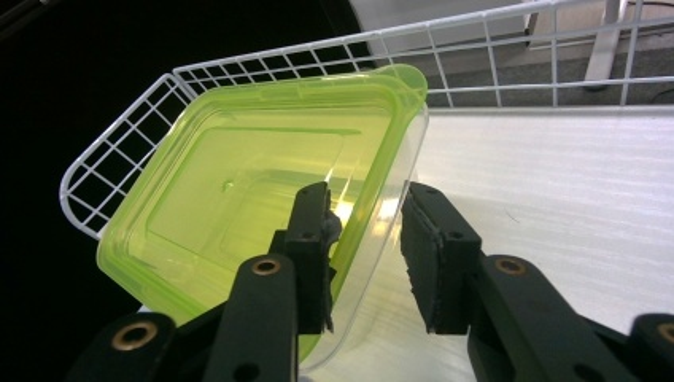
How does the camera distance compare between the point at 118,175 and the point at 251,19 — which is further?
the point at 251,19

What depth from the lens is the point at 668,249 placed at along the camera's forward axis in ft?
0.357

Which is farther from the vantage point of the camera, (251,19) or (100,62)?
(251,19)

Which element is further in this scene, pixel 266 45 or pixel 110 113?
pixel 266 45

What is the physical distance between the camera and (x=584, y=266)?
0.116 meters

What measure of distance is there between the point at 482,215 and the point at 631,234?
48 mm

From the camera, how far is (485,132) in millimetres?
171

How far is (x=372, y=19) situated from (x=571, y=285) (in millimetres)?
1845

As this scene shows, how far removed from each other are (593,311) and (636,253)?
2.5cm

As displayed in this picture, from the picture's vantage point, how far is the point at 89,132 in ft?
3.049

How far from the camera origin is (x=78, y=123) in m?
0.910

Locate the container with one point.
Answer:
(239, 198)

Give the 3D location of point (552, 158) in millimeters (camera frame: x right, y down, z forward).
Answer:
(92, -14, 146)

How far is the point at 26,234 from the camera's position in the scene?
0.862 meters

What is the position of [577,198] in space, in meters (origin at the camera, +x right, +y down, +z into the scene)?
(0.092, 0.003, 0.131)

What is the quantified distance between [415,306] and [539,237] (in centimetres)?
5.3

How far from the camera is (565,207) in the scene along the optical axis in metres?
0.131

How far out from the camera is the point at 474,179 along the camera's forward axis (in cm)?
15.7
